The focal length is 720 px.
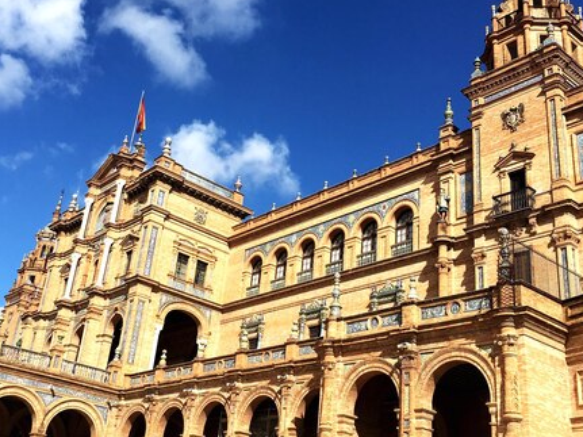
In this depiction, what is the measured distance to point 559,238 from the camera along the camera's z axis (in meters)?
24.1

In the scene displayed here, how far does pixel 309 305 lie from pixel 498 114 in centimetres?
1168

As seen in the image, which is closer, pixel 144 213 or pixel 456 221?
pixel 456 221

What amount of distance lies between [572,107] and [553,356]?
34.1 ft

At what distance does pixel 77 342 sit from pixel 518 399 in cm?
2678

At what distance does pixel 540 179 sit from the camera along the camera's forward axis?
25675mm

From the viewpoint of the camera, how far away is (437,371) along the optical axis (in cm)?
1998

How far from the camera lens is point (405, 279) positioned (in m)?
29.3

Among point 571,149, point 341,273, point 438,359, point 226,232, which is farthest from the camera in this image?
point 226,232

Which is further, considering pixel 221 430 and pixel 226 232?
pixel 226 232

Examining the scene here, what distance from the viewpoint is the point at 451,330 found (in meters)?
20.0

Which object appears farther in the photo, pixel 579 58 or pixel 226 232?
pixel 226 232

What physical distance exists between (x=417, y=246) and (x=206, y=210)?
1397 cm

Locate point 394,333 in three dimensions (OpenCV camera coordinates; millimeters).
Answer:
(2960, 3324, 21086)

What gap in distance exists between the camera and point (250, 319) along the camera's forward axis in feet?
116

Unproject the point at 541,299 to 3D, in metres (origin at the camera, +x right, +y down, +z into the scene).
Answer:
(6.57, 2.13, 19.37)

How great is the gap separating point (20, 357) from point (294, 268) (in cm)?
1309

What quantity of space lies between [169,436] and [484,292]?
1970 centimetres

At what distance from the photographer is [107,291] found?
122 feet

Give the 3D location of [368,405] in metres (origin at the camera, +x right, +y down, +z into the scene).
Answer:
(2.45, 5.96, 23.30)

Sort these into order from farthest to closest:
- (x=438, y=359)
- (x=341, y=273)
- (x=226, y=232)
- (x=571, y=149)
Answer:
(x=226, y=232) > (x=341, y=273) > (x=571, y=149) > (x=438, y=359)

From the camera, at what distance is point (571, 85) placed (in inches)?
1064

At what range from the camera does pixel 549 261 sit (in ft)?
76.1
